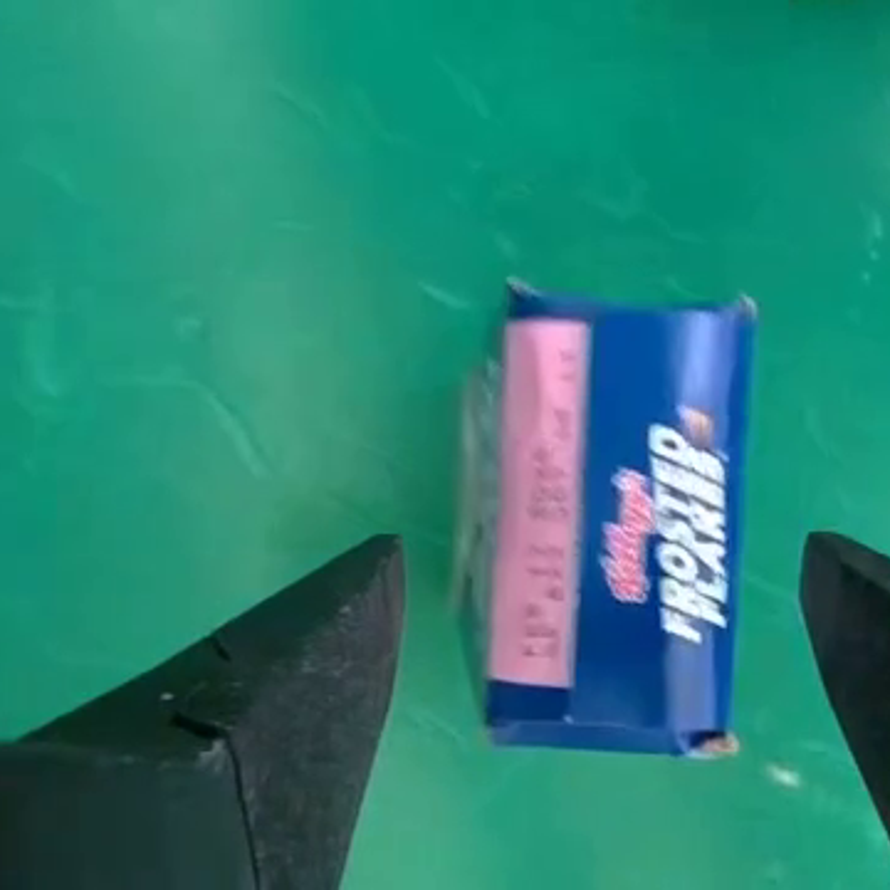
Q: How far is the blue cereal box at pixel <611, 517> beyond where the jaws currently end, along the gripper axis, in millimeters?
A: Close to 11 mm.
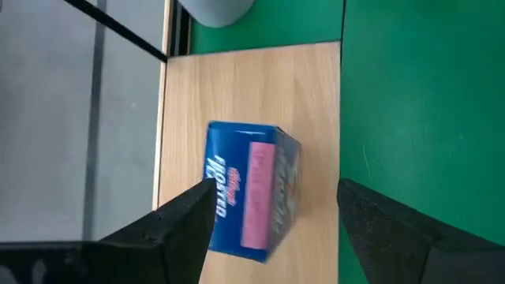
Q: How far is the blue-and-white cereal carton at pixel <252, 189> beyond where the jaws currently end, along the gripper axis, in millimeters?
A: Close to 21 mm.
